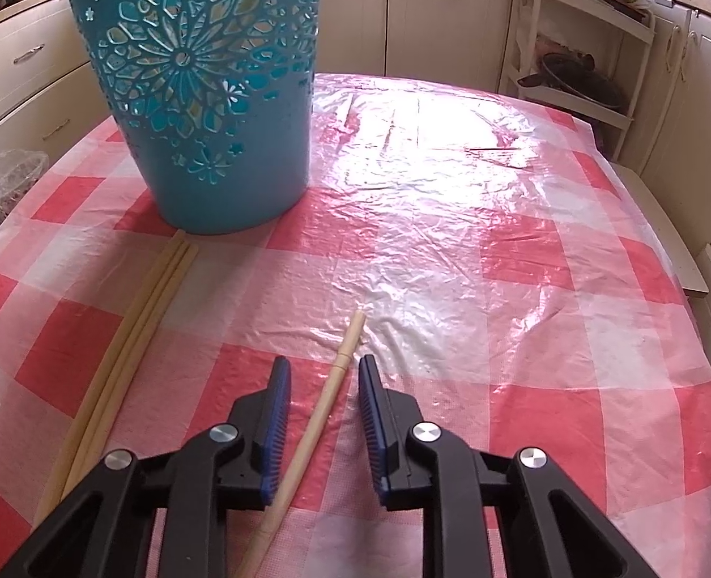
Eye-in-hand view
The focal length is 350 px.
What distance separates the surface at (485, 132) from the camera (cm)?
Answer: about 26.3 cm
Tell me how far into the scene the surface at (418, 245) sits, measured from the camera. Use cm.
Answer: about 17.7 cm
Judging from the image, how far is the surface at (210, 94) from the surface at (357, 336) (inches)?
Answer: about 4.6 in
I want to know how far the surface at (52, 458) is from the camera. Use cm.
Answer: about 9.1 cm
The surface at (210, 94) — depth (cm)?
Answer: about 11.5 cm
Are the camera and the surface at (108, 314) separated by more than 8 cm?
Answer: yes
